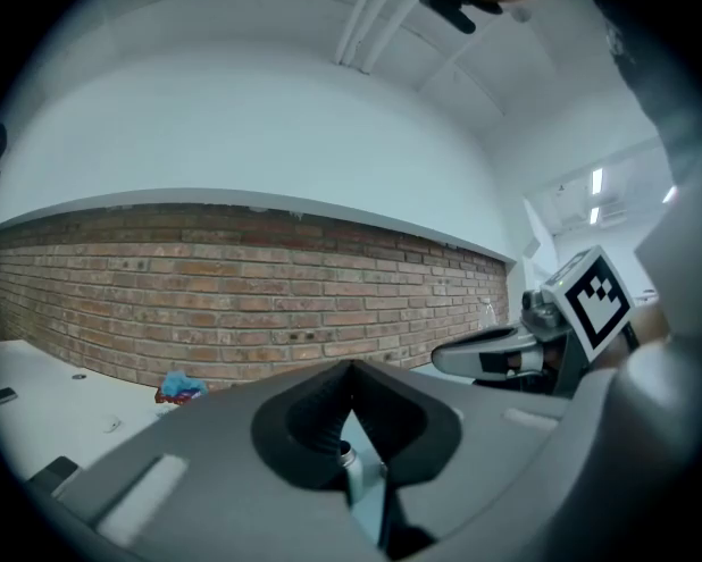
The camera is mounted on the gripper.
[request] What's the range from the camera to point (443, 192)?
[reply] ~32.4 inches
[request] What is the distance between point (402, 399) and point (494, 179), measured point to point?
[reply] ~89.0 inches
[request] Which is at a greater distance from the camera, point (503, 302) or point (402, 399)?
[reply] point (503, 302)
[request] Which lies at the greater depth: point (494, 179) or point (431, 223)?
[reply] point (494, 179)
